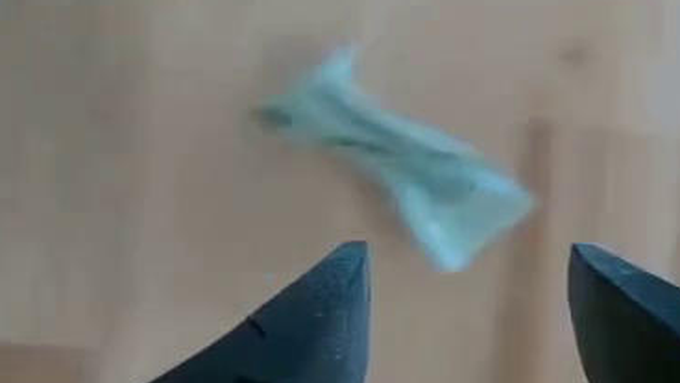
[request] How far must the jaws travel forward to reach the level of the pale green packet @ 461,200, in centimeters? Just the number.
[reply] 4.1
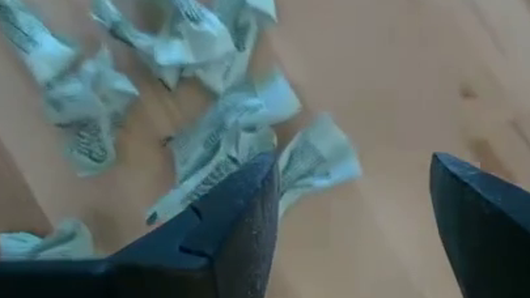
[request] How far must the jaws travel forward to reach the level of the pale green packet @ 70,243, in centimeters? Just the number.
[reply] 5.7
